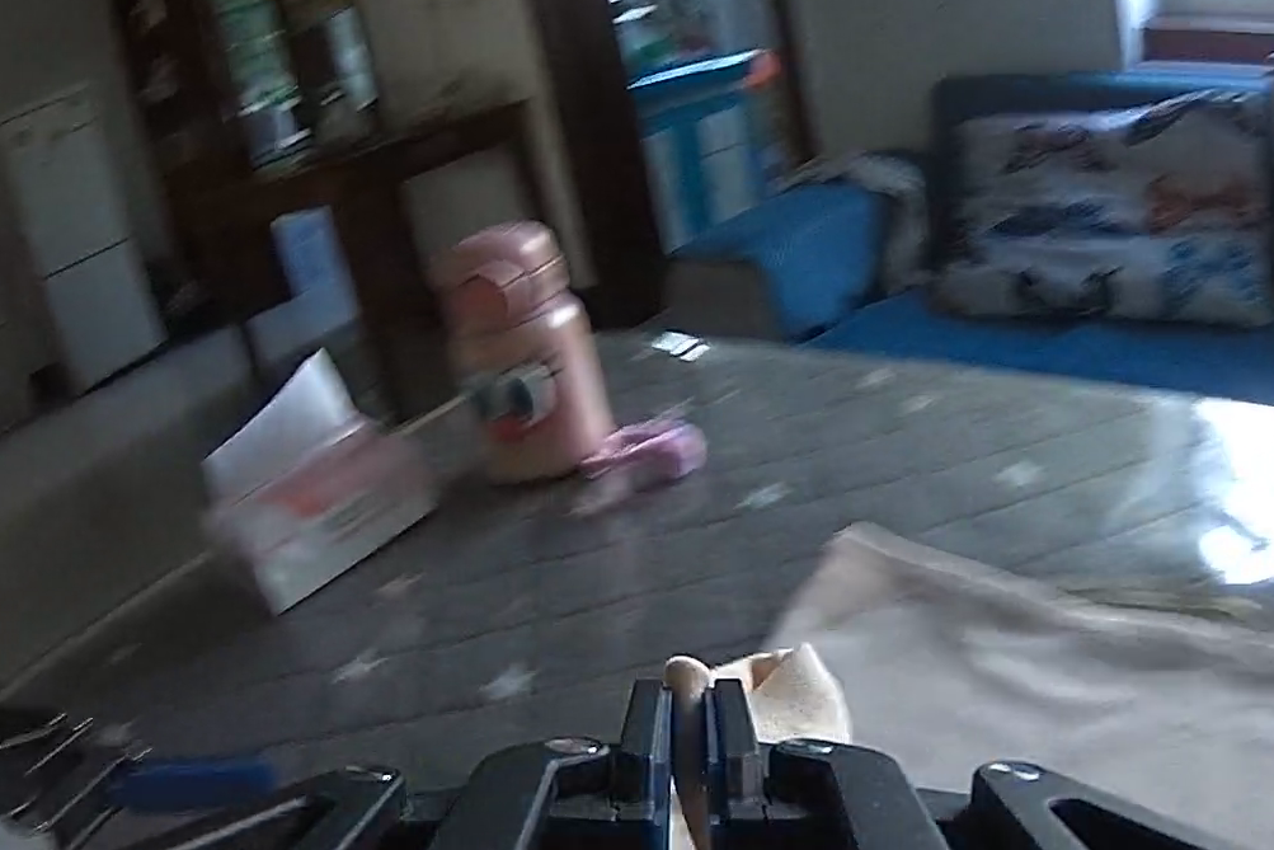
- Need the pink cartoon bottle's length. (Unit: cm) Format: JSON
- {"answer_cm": 15.8}
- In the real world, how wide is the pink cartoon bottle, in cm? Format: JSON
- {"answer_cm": 8.8}
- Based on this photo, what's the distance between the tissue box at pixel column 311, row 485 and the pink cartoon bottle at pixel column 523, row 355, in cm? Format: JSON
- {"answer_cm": 14.8}
